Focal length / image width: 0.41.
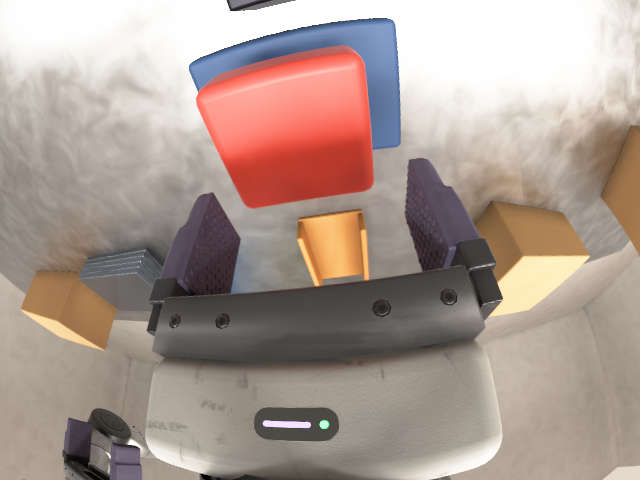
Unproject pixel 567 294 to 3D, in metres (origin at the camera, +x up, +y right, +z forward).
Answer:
(-0.977, 4.435, 3.098)

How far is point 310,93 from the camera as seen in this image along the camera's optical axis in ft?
0.368

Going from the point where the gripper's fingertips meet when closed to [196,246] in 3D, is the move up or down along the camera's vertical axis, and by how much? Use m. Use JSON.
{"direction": "down", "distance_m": 0.022}

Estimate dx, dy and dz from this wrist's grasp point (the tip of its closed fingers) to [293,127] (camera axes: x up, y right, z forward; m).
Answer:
(0.040, -0.010, -0.004)

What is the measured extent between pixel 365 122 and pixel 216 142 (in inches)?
3.23

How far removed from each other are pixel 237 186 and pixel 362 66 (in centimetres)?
10.2

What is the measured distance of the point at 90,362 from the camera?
4.124m

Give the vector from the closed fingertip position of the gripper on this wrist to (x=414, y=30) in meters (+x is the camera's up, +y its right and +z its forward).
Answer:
(0.173, 0.090, 0.043)

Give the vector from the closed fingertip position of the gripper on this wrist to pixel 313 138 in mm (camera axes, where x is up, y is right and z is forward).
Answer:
(35, 0, 2)

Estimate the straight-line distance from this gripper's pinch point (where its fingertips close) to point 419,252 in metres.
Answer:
0.057

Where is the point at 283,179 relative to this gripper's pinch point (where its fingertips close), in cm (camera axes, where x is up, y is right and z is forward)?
(1.7, -1.9, 2.3)

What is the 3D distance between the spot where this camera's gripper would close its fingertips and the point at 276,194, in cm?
4.1

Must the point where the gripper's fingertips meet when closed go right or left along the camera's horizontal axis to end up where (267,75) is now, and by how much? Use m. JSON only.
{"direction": "left", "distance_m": 0.022}

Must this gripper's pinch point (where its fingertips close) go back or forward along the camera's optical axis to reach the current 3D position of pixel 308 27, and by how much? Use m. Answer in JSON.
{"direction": "forward", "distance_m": 0.028}

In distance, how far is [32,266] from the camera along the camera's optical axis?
0.465m

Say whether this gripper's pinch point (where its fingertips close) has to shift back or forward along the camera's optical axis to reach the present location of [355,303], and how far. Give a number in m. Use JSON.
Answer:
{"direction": "back", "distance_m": 0.066}

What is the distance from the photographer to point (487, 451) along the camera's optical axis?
34mm

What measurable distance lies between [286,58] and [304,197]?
86 mm

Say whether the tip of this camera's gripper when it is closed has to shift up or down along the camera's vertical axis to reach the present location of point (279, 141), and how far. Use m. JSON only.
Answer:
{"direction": "up", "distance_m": 0.034}

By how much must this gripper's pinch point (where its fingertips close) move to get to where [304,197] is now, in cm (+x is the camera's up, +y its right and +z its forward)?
(0.8, -0.7, 3.5)
